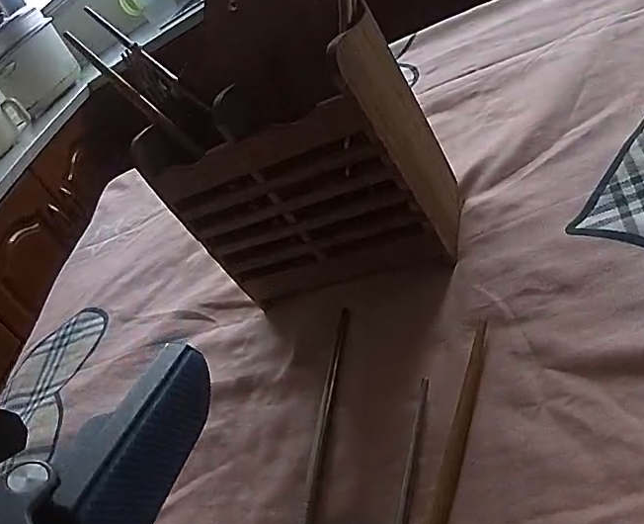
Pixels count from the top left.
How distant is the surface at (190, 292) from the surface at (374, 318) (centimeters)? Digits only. 18.8
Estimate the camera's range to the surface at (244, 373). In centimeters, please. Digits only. 36.3
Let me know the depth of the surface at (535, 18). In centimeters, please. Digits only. 48.3
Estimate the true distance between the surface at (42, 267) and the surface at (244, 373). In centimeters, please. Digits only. 114.4
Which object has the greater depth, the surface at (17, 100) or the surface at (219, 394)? surface at (17, 100)
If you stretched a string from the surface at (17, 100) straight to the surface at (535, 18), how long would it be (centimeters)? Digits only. 158.0
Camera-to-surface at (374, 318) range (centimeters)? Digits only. 33.4
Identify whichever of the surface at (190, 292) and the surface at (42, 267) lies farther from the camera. surface at (42, 267)
